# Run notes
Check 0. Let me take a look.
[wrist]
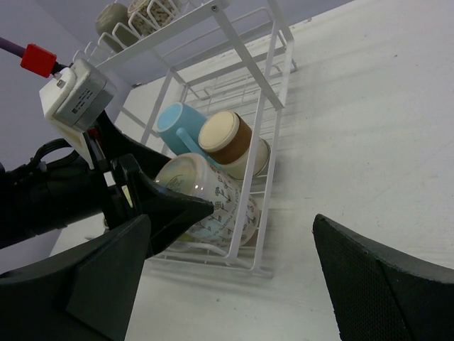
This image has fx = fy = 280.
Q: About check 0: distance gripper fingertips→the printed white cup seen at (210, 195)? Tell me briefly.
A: Approximately 15cm.
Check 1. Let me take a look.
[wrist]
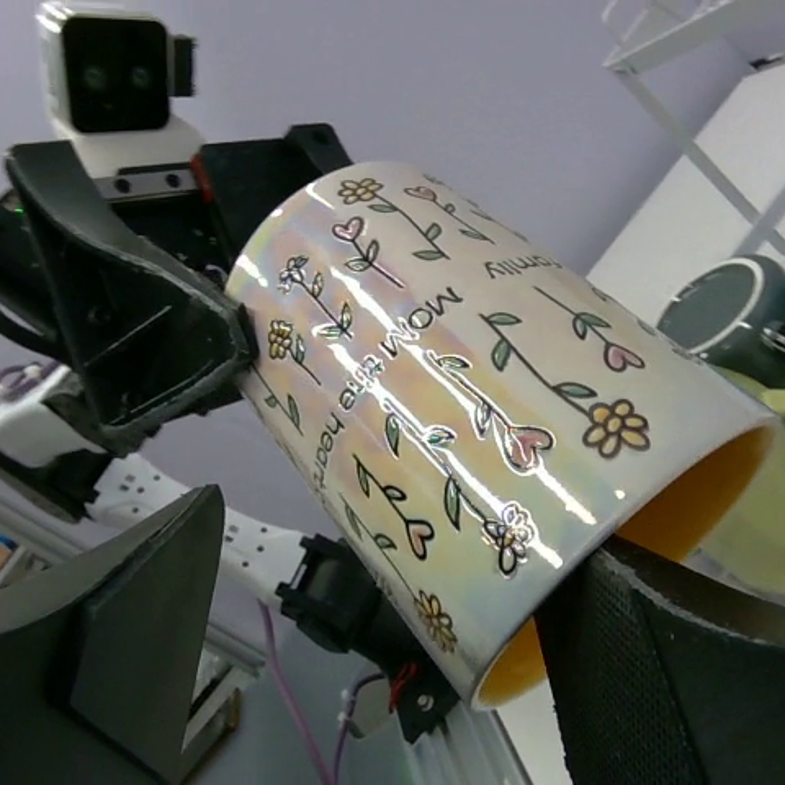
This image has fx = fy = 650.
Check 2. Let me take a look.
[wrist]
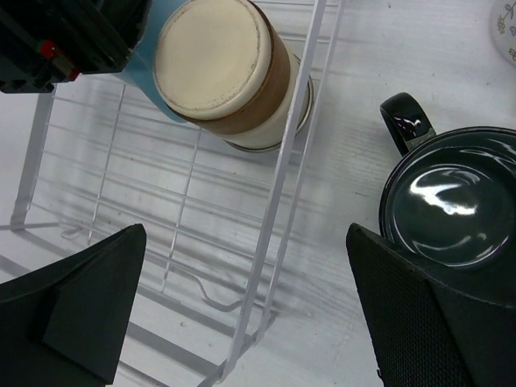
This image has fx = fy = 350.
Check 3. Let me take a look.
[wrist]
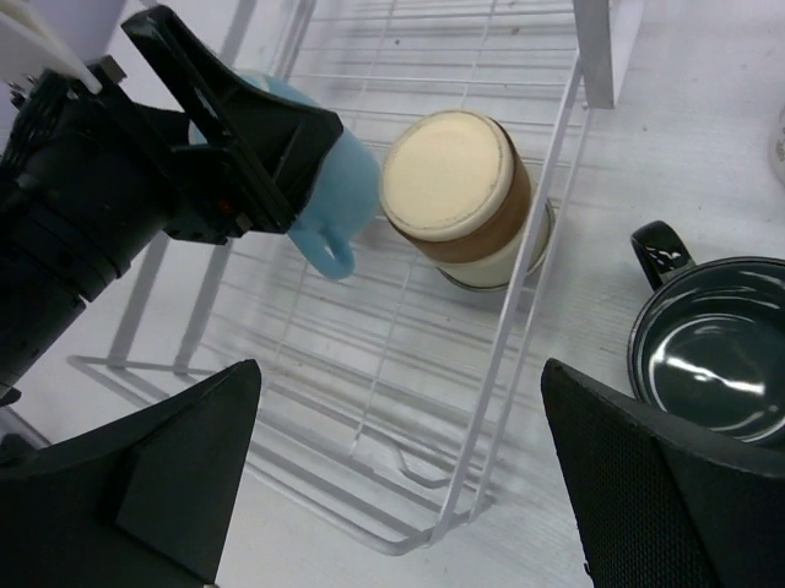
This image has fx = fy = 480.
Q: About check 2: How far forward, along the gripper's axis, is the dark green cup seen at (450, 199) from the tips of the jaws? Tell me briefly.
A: Approx. 6cm.
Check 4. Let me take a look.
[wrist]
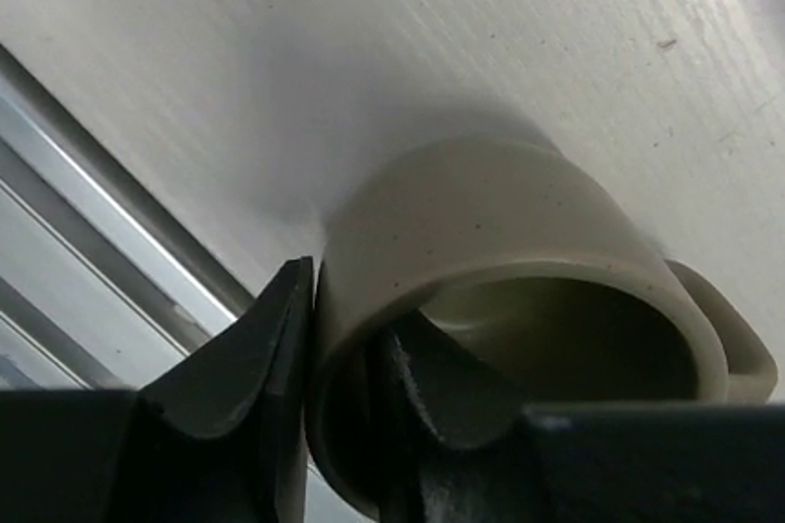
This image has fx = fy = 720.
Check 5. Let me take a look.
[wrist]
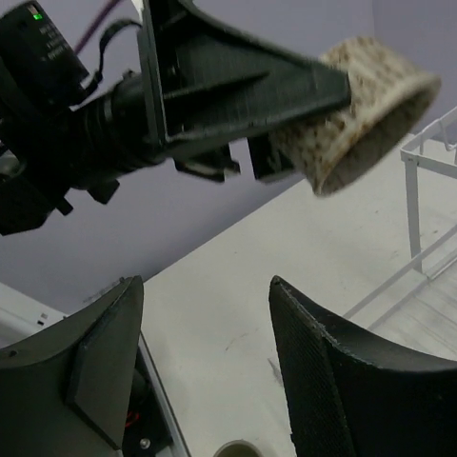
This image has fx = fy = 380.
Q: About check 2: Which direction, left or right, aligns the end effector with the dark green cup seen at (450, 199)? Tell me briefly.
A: From what I can see, right.
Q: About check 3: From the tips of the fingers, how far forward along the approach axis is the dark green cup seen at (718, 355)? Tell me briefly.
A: Approx. 6cm.
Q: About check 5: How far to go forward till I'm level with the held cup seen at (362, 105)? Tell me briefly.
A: It's 5cm.
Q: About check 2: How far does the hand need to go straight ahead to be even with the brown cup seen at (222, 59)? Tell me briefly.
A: Approx. 7cm.
